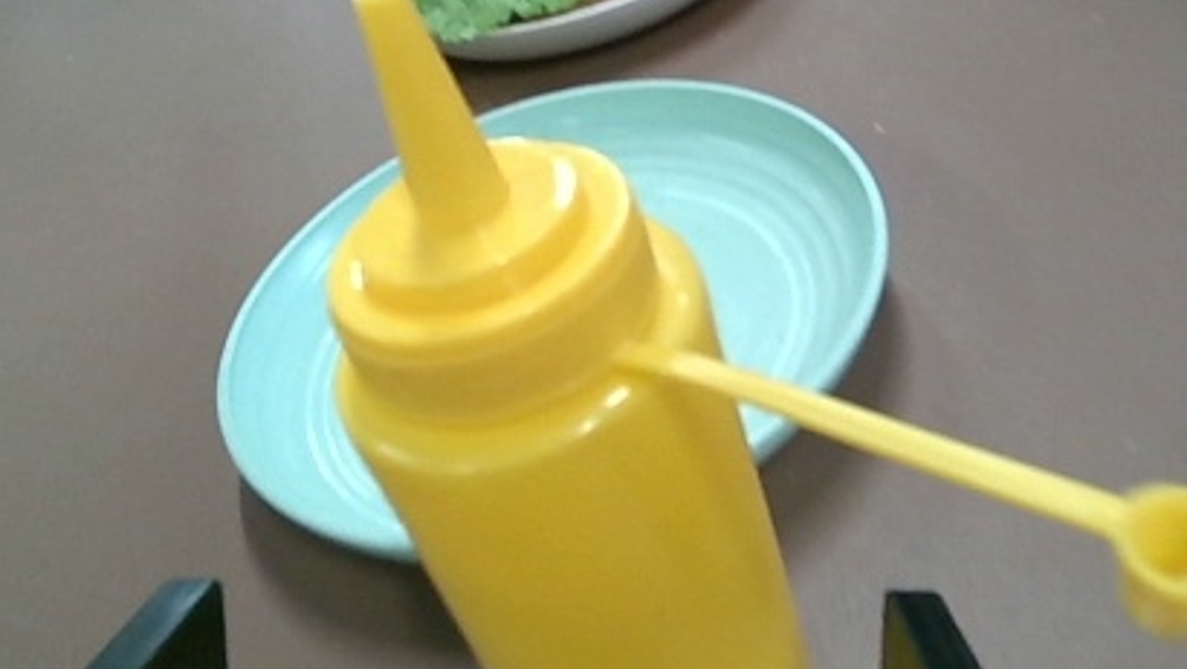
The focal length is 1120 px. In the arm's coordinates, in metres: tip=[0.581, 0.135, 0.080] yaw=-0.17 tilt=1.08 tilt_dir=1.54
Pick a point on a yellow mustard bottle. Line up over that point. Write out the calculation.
Yellow mustard bottle: pixel (577, 496)
Spot straight below the gripper: (564, 613)
Offset right in the picture ~ 0.016 m
Offset up in the picture ~ -0.018 m, after correcting for the viewing angle (in raw pixels, the point is above the landing spot)
Picture right, in the arm's axes = (cos(yaw), sin(yaw)) = (cos(-0.17), sin(-0.17)) = (0.986, -0.169)
Picture up, in the arm's axes = (-sin(yaw), cos(yaw)) = (0.169, 0.986)
Move = offset right * picture right + offset up * picture up = 0.016 * (0.986, -0.169) + (-0.018) * (0.169, 0.986) = (0.013, -0.020) m
New position = tip + move = (0.581, 0.135) + (0.013, -0.020) = (0.594, 0.115) m
Length of the move = sqrt(0.013**2 + (-0.020)**2) = 0.024 m
Lined up before the move (within 0.02 m)? 0.024 >= 0.02, so no
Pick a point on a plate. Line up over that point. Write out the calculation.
Plate: pixel (777, 201)
Spot straight below the gripper: (564, 613)
Offset right in the picture ~ 0.041 m
Offset up in the picture ~ 0.188 m
Picture right, in the arm's axes = (cos(yaw), sin(yaw)) = (cos(-0.17), sin(-0.17)) = (0.986, -0.169)
Picture up, in the arm's axes = (-sin(yaw), cos(yaw)) = (0.169, 0.986)
Move = offset right * picture right + offset up * picture up = 0.041 * (0.986, -0.169) + 0.188 * (0.169, 0.986) = (0.072, 0.178) m
New position = tip + move = (0.581, 0.135) + (0.072, 0.178) = (0.653, 0.313) m
Length of the move = sqrt(0.072**2 + 0.178**2) = 0.192 m
Lined up before the move (within 0.02 m)? 0.192 >= 0.02, so no
